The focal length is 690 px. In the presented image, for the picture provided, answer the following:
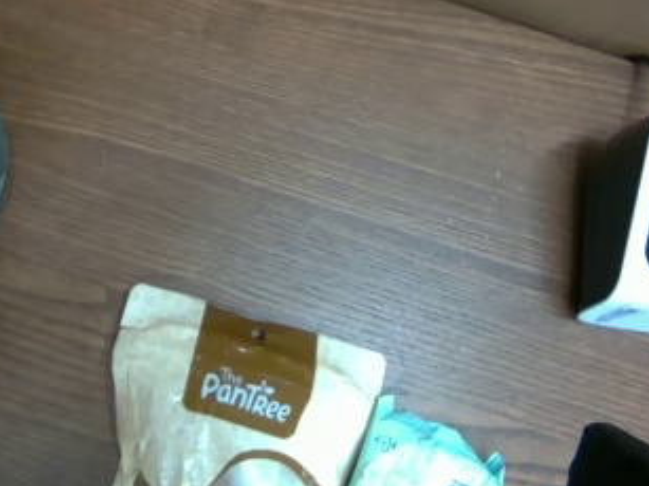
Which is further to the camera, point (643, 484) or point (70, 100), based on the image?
point (70, 100)

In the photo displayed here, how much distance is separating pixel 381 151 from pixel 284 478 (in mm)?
206

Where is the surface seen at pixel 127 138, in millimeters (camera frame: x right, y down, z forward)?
(-122, -65, 414)

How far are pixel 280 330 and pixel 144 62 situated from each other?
189mm

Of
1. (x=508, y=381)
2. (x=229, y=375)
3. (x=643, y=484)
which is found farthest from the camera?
(x=508, y=381)

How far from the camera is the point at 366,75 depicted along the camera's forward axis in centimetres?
45.1

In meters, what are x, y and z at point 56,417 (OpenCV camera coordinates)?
(-0.152, 0.099, 0.379)

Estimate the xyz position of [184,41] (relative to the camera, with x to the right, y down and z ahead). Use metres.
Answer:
(-0.090, -0.131, 0.432)

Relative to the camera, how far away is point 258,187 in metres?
0.42

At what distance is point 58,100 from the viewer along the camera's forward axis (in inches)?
16.14

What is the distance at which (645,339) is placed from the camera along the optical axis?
0.45 metres

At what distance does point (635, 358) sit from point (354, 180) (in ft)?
0.67

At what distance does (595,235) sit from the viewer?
17.13 inches

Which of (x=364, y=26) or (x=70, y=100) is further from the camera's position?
(x=364, y=26)

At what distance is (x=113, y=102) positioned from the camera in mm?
416

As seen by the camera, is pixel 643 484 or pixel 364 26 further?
pixel 364 26

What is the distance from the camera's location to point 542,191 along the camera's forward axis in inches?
18.05

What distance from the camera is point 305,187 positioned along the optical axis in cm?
43.0

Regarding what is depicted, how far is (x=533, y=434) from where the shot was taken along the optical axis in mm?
430

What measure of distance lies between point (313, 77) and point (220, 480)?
0.822 ft

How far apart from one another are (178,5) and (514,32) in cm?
22.6

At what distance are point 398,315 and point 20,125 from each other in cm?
26.0

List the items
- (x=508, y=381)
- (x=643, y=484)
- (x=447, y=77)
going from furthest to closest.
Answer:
(x=447, y=77)
(x=508, y=381)
(x=643, y=484)
